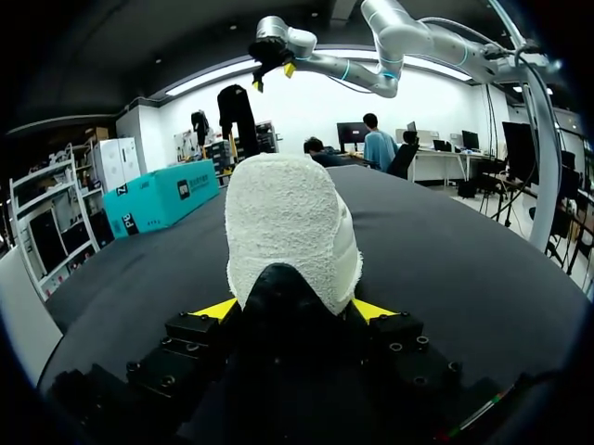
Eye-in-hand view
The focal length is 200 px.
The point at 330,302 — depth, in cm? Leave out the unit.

9.0

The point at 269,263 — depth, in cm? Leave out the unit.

8.8

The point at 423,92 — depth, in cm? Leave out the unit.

247.1

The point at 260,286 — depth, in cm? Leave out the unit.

8.4

